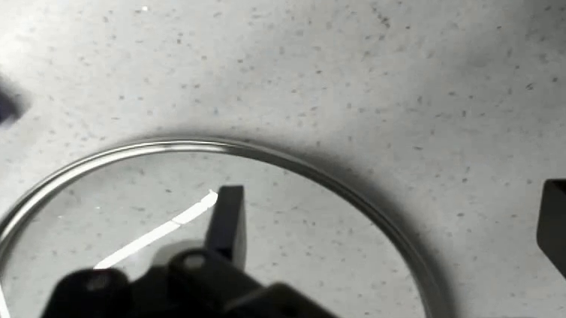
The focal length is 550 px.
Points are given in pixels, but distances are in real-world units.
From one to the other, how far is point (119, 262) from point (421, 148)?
17.9cm

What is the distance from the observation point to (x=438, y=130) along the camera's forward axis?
27.8cm

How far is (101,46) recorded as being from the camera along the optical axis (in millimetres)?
272

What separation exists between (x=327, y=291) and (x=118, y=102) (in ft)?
0.51

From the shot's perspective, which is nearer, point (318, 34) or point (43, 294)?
point (318, 34)

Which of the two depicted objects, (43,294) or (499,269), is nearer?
(499,269)

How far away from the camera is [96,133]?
0.29 meters

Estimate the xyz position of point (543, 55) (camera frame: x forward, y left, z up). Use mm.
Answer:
(262, -126, 50)

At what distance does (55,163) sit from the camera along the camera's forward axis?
29.5 centimetres

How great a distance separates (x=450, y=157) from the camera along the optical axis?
28.3 centimetres

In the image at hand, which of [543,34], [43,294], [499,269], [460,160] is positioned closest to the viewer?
[543,34]

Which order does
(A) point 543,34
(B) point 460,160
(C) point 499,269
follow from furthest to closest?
(C) point 499,269 → (B) point 460,160 → (A) point 543,34

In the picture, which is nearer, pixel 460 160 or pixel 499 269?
pixel 460 160

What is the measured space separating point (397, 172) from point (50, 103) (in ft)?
0.60

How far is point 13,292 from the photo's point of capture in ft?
1.06

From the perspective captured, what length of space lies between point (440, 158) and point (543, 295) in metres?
0.10

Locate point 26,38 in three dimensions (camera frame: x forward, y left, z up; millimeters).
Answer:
(272, 127, 60)

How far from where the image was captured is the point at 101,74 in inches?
10.88

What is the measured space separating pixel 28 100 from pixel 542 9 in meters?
0.26

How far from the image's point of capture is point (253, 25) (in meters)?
0.26

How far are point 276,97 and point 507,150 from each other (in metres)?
0.12

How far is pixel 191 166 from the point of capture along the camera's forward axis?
0.29m

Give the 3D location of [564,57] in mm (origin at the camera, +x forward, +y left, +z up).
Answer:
(262, -136, 49)
